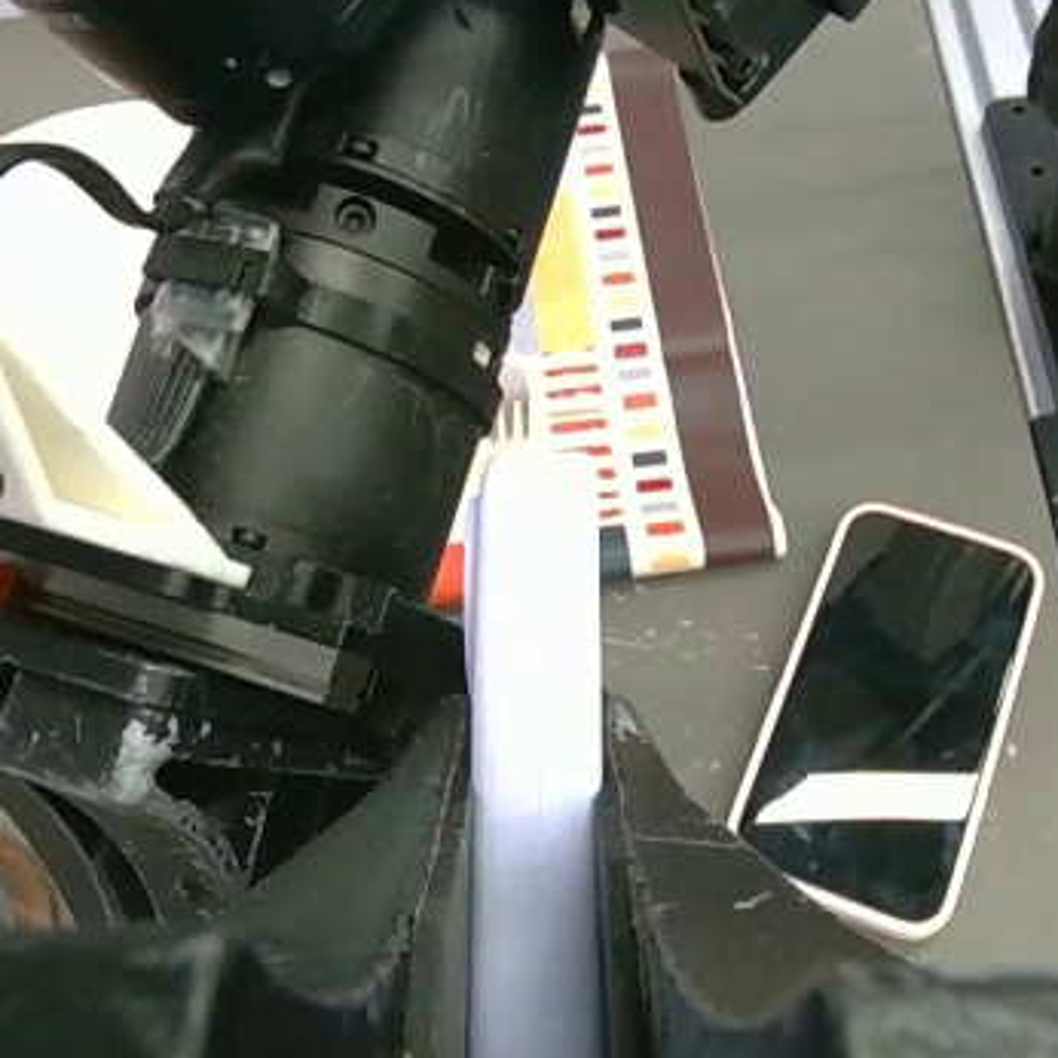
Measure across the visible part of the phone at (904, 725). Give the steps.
Real size ~ 7.6 cm
Opposite edges: (780, 684), (997, 756)
Size in pixels = sqrt((997 - 780)**2 + (756 - 684)**2) = 229 px
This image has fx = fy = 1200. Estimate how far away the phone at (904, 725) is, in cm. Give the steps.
Depth = focal length * real size / size in pixels = 1200 * 7.6 / 229 = 39.8 cm
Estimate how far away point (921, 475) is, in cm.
46.7
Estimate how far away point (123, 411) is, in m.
0.172
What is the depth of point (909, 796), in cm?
39.6
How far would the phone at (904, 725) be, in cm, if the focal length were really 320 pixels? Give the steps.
Depth = focal length * real size / size in pixels = 320 * 7.6 / 229 = 10.6 cm
